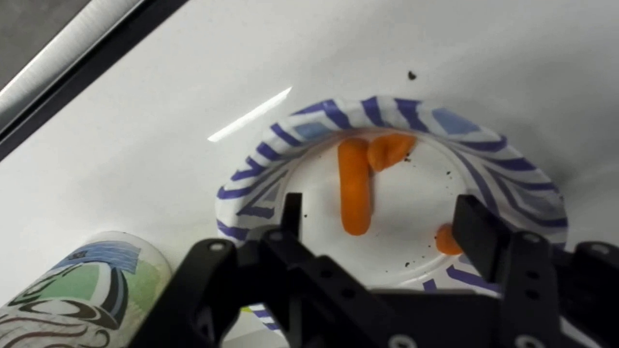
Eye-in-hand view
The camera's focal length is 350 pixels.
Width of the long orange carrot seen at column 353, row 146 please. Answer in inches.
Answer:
0.5
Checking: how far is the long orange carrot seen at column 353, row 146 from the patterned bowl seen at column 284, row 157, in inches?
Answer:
1.4
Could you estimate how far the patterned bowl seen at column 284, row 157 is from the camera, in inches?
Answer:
5.8
